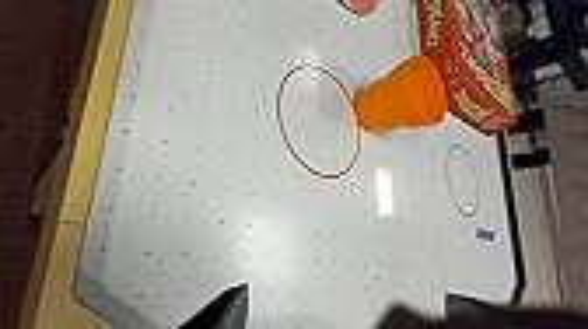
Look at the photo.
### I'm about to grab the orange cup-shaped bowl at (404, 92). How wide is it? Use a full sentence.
The width of the orange cup-shaped bowl at (404, 92) is 0.059 m.

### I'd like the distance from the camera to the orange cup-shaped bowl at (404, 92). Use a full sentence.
The estimated depth of the orange cup-shaped bowl at (404, 92) from the camera is 0.327 m.

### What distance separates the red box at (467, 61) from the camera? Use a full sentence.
Relative to the camera, the red box at (467, 61) sits at a depth of 0.522 m.

